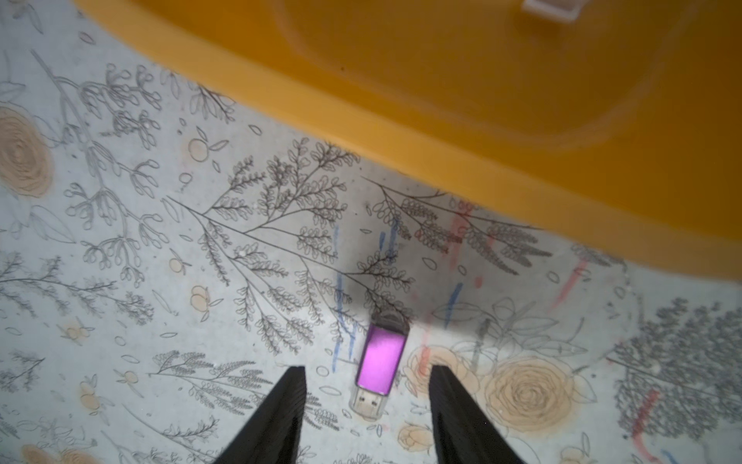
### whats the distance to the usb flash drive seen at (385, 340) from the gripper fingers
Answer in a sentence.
The usb flash drive is located 2.0 cm from the end effector's fingertips.

